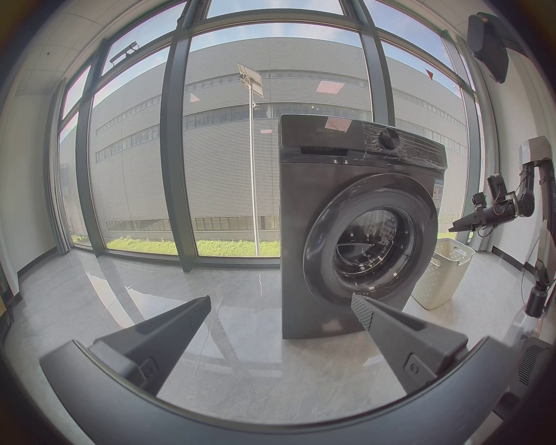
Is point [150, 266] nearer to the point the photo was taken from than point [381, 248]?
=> no
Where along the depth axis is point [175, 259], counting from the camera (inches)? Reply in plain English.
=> Judging by eye, point [175, 259] is 44.3 in from the camera.
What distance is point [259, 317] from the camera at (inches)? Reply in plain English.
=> Measured from the camera, point [259, 317] is 27.4 in away.
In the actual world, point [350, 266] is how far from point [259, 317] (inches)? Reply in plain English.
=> As the crow flies, point [350, 266] to point [259, 317] is 20.5 in.
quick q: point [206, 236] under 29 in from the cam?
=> no
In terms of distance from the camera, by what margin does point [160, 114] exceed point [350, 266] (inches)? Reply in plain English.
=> Measured from the camera, point [160, 114] sits behind point [350, 266] by 6.8 in.
